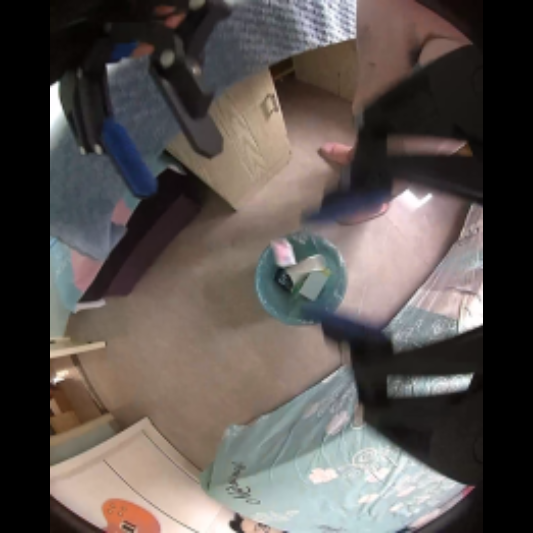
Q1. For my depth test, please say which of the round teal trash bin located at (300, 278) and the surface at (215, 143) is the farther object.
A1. the round teal trash bin located at (300, 278)

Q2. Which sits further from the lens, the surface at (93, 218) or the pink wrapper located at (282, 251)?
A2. the pink wrapper located at (282, 251)

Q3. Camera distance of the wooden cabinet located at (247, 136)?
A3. approx. 52.3 centimeters

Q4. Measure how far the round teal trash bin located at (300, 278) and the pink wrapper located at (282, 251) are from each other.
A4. approx. 15.7 centimeters

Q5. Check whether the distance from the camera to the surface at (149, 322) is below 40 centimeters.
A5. nope

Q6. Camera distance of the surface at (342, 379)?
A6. approx. 52.7 centimeters

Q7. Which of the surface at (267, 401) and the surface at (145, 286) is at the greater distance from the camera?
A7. the surface at (145, 286)

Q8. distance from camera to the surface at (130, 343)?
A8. approx. 98.1 centimeters

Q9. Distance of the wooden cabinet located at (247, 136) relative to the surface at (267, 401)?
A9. approx. 100.3 centimeters

